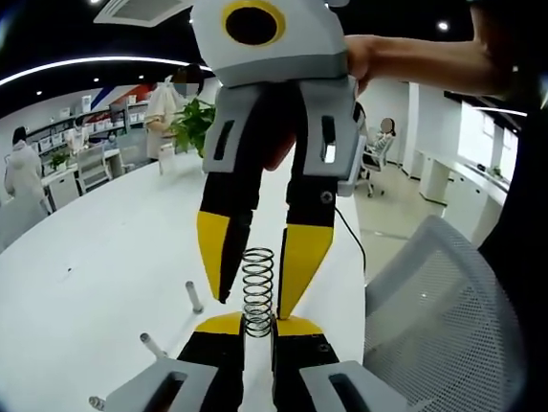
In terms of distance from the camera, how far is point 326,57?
3.09 inches

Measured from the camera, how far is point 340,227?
0.472 m

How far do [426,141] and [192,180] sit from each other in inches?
188.25

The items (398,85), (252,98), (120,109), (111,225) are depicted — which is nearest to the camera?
(252,98)

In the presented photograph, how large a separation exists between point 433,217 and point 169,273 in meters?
0.437

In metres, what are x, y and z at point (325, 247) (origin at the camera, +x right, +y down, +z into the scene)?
(0.022, 0.018, 0.083)

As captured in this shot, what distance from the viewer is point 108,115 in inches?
139.77

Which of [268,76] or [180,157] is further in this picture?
[180,157]

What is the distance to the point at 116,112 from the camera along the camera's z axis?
8.855ft

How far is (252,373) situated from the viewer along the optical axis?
172 millimetres

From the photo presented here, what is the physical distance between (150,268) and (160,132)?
1.330 m

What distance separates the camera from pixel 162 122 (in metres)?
1.233

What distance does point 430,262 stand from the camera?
20.8cm

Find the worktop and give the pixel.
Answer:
(75, 270)

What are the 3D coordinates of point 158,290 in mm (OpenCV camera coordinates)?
(-190, 137, 272)

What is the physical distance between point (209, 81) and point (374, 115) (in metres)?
4.805

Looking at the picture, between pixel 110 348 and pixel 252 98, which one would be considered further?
pixel 110 348

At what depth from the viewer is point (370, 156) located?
2.510 meters
